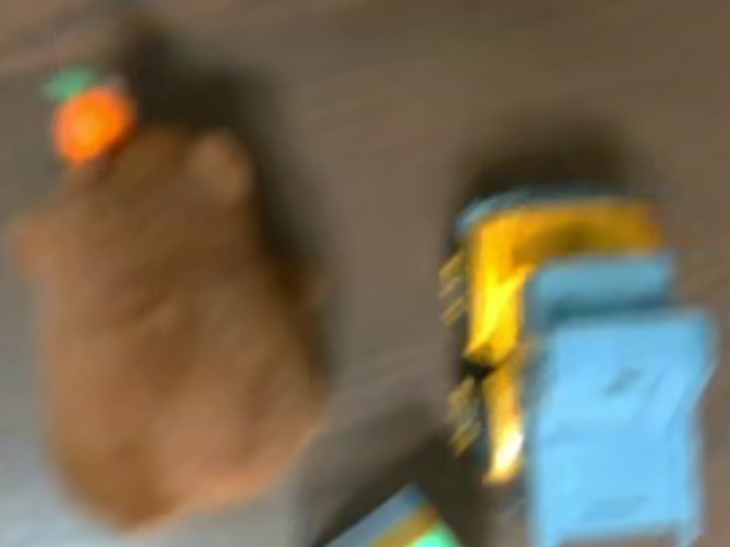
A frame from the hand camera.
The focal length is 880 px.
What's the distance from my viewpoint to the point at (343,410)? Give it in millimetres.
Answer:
305 mm.
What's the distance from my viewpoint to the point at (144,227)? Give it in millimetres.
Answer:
236 mm.
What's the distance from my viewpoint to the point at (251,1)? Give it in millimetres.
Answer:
297 mm.
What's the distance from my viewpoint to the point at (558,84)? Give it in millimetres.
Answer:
309 mm.
